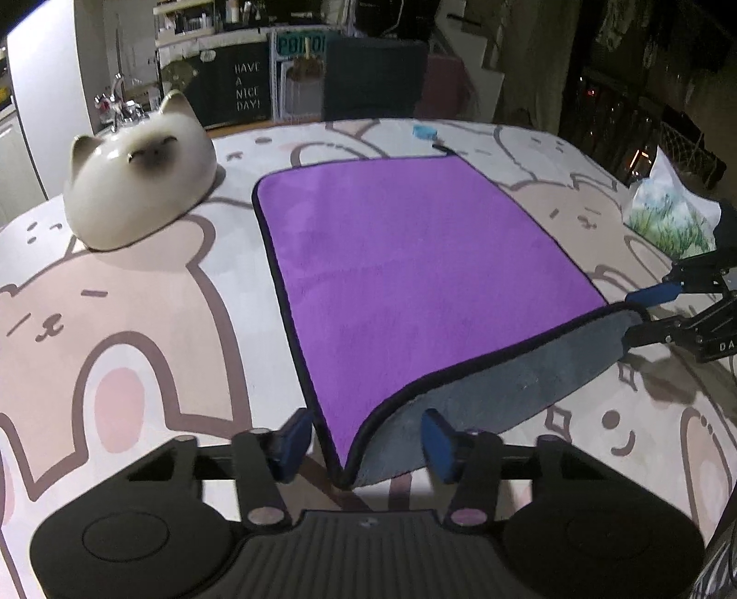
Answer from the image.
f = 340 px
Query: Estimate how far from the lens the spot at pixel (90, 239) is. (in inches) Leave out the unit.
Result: 9.6
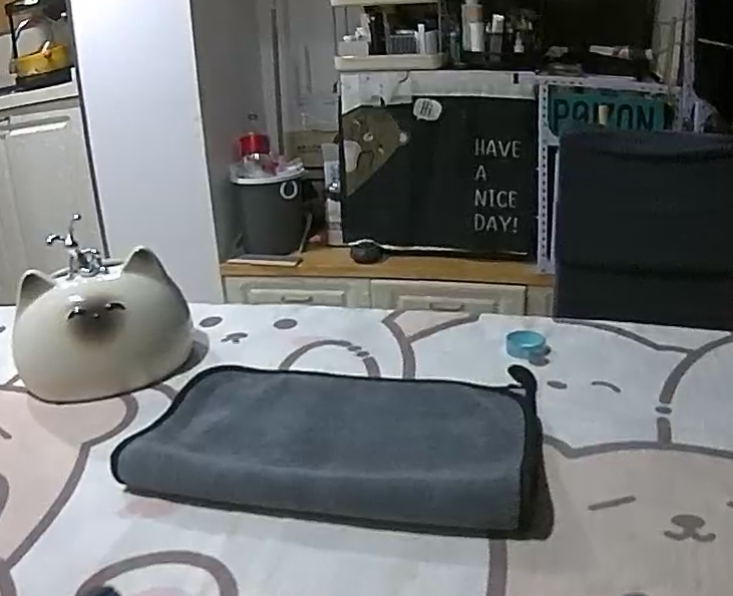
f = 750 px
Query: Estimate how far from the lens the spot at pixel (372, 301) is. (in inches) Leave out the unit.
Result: 94.5
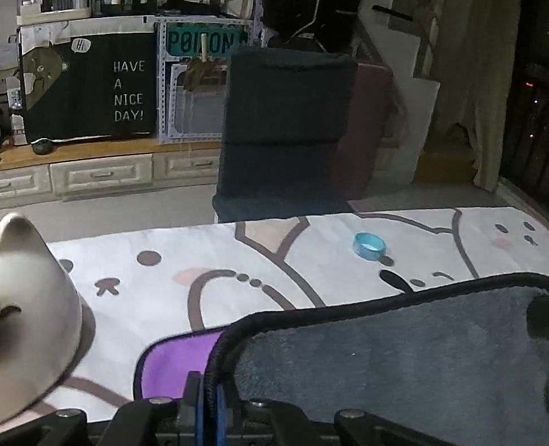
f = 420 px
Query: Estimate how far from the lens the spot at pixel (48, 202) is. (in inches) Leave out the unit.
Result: 71.1
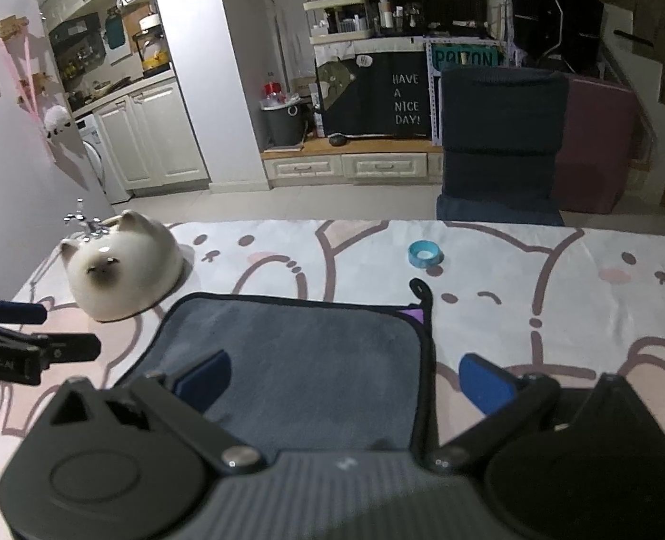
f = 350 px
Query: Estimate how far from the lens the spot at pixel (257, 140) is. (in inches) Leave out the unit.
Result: 80.2
